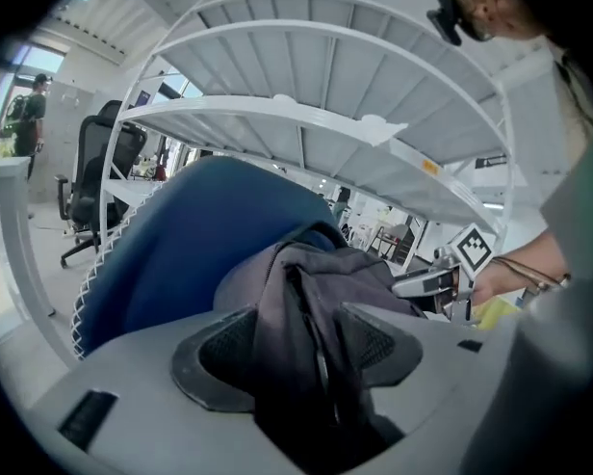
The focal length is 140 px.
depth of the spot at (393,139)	285 mm
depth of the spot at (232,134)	600 mm
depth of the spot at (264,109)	297 mm
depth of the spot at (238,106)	297 mm
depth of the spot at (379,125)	277 mm
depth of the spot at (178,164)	3577 mm
